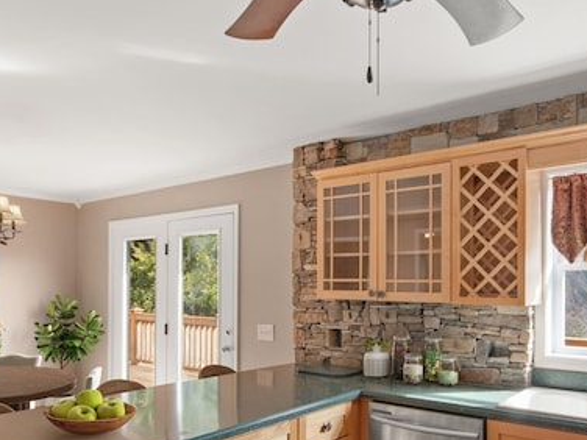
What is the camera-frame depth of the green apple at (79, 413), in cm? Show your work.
Edges: (67, 413), (96, 414)
Physical size across the line of sight ≈ 10.3 cm
Size in the image = √((96 - 67)² + (414 - 413)²) = 29 px
Focal length ≈ 520 px
Distance from the camera = focal length · physical size / size in the image = 520 · 10.3 / 29 = 184.7 cm
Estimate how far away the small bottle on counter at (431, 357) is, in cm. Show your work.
Edges: (434, 337), (430, 381)
Physical size across the line of sight ≈ 25.6 cm
Size in the image = √((434 - 430)² + (381 - 337)²) = 44 px
Distance from the camera = focal length · physical size / size in the image = 520 · 25.6 / 44 = 302.5 cm
